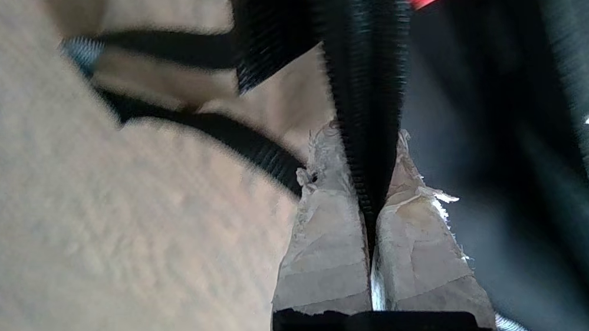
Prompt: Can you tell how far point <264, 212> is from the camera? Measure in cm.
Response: 30.1 centimeters

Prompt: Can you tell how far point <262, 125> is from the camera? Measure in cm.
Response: 25.8 centimeters

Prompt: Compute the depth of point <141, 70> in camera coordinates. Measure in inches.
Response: 9.5 inches

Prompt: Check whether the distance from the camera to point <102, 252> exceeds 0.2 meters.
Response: yes

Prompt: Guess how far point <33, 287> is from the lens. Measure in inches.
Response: 14.5 inches

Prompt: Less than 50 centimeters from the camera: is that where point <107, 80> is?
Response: yes

